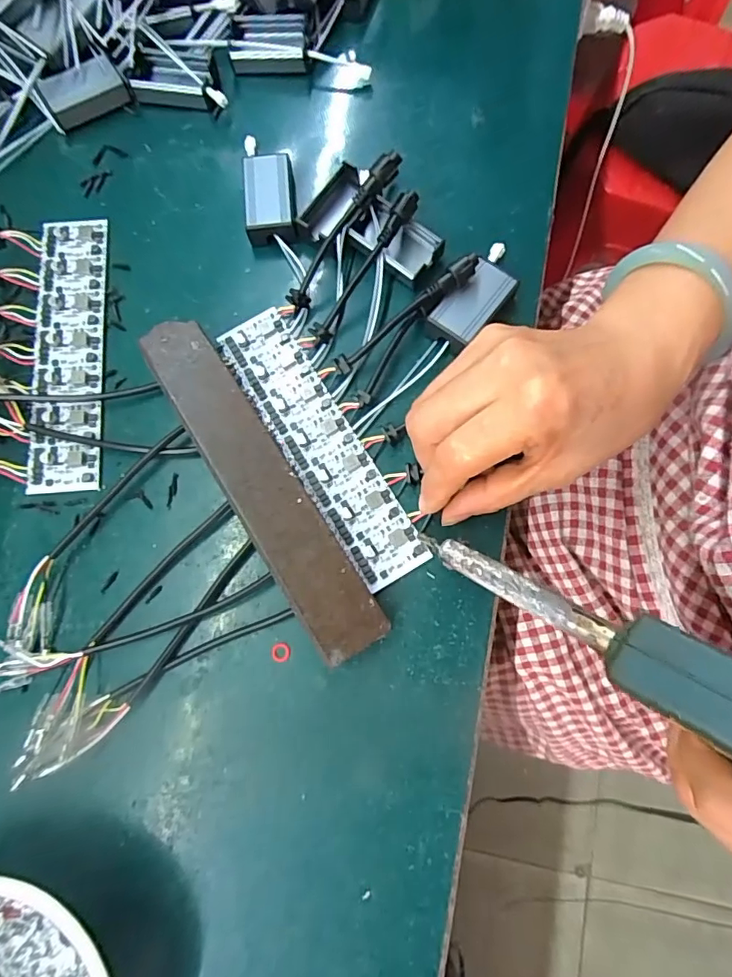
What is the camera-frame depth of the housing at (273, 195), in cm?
31.3
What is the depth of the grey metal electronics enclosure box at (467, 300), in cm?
29.2
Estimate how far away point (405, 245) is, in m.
0.293
